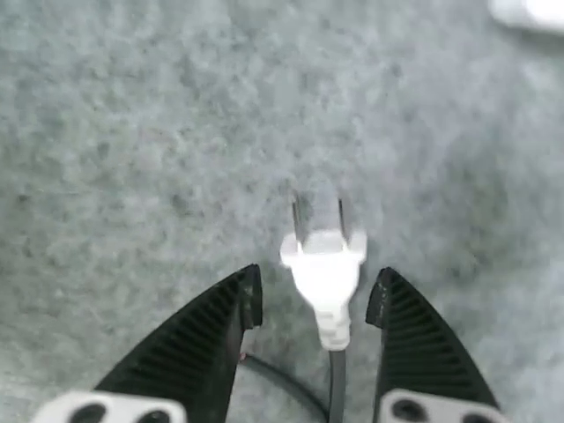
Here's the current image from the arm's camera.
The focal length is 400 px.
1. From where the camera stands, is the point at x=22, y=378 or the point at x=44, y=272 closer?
point at x=44, y=272
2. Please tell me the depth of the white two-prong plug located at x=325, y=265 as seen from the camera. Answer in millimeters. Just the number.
118
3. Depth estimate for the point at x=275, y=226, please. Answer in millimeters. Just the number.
124
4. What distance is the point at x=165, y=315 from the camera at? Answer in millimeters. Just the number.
142
